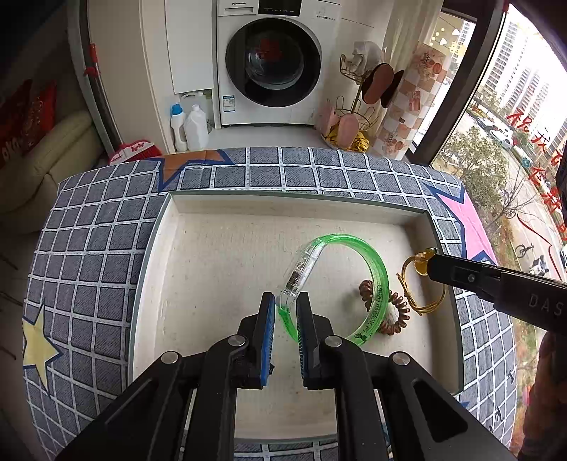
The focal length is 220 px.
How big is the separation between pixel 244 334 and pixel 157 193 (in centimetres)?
22.8

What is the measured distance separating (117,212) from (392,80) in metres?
1.098

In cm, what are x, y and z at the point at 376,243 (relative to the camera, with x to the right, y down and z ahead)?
(10.0, 0.1, 22.8)

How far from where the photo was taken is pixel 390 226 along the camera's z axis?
0.795ft

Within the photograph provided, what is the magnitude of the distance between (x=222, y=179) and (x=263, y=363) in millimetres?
227

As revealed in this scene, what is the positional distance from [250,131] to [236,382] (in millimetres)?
1369

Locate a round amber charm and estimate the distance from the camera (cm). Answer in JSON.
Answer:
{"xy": [420, 264], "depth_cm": 14.3}

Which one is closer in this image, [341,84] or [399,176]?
[399,176]

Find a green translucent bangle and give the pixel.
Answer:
(379, 280)

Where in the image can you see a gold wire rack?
(362, 116)

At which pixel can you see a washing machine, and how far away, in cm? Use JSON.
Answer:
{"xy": [273, 64], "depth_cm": 78.1}

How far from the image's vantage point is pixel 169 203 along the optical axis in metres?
0.196

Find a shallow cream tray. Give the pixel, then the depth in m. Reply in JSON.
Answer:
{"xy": [227, 207], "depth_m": 0.217}

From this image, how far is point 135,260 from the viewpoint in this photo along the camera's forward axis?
19.2cm

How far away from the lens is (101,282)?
0.173m

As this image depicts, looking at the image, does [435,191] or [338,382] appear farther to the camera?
[435,191]

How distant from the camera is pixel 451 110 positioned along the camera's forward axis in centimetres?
65.8

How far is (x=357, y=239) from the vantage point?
0.139 metres

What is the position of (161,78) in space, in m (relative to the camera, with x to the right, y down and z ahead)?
(-0.601, -0.791, 0.703)

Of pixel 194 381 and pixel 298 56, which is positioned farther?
pixel 298 56

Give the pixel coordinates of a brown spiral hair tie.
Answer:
(402, 311)

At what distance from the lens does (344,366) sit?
6.4 centimetres

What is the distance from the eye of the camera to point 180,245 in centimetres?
20.4
